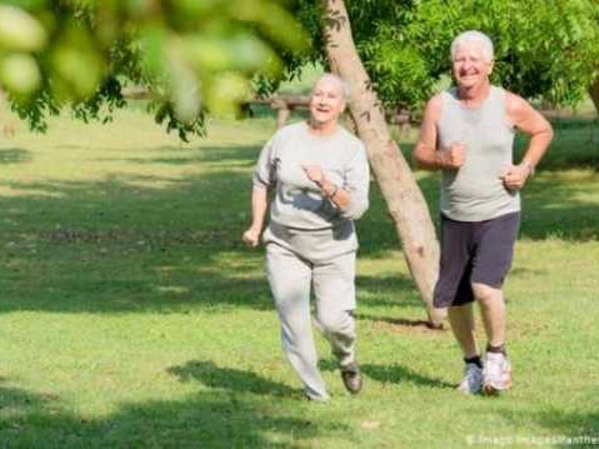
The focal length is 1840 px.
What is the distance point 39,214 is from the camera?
113ft

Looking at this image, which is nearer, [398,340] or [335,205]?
[335,205]

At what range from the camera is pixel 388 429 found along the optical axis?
9.69m

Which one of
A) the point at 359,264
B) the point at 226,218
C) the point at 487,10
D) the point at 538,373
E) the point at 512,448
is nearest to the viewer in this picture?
the point at 512,448

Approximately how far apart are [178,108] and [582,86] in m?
20.1

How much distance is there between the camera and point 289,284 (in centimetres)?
1023

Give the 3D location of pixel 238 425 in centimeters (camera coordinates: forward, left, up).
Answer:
(990, 33, -108)

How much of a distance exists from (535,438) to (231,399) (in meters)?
2.28

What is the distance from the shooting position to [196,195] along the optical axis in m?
40.0

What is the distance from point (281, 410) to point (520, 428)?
1531 mm

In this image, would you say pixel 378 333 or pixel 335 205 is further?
pixel 378 333

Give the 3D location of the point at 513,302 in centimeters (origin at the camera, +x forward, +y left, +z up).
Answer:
(1813, -211, -76)

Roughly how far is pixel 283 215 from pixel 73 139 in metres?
53.8

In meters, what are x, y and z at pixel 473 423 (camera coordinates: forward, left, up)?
(9.73, -0.92, -1.05)

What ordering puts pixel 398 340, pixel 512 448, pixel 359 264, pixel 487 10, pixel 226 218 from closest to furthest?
pixel 512 448 → pixel 398 340 → pixel 487 10 → pixel 359 264 → pixel 226 218

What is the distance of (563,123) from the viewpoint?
6213 cm

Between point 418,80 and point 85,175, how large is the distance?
1093 inches

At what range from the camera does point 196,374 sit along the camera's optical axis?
1222cm

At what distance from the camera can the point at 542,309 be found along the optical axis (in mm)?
16932

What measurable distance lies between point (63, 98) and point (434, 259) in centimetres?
1254

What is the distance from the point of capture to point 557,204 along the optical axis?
3615 cm

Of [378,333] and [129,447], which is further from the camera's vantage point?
[378,333]

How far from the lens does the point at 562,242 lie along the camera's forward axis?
2713cm
